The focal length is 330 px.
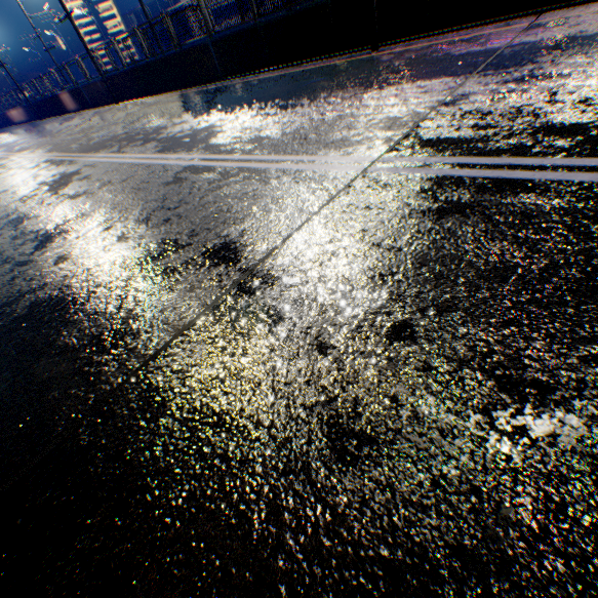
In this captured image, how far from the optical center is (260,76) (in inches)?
461

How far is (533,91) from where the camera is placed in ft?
13.3

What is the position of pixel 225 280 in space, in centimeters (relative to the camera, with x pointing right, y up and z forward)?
(-62, 15, 276)

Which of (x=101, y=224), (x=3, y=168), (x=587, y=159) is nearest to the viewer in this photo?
(x=587, y=159)

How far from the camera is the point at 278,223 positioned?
129 inches

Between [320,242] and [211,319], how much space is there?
1.11 m

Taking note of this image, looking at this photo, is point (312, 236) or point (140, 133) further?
point (140, 133)

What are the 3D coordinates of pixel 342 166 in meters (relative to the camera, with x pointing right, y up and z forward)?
(0.50, 1.54, 3.89)

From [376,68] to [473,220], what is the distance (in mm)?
6724

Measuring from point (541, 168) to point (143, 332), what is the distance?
11.4ft

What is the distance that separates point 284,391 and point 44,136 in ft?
71.6

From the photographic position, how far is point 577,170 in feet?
8.59

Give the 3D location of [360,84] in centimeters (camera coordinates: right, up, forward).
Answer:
(123, 428, 672)

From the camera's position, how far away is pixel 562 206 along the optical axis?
235 cm

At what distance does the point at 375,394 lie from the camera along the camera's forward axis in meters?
1.64

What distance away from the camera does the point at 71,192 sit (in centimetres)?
652

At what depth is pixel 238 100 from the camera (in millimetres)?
9278

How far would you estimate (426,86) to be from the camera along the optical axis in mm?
5396

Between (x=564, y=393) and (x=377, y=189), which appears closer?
(x=564, y=393)

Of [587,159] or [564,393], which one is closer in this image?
[564,393]

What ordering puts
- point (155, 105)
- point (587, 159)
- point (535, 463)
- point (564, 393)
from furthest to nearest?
point (155, 105), point (587, 159), point (564, 393), point (535, 463)

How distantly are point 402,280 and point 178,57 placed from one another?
662 inches

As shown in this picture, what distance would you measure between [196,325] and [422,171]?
8.50 ft
